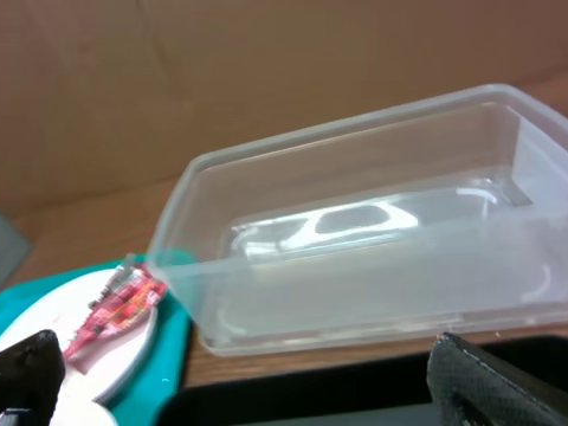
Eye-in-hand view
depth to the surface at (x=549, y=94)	55 centimetres
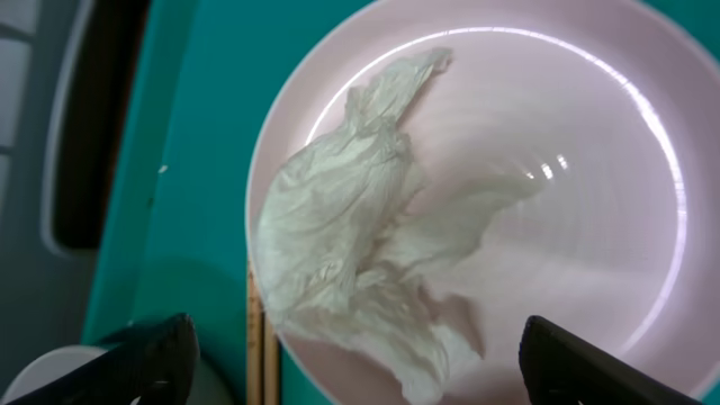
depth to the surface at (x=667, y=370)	13 centimetres
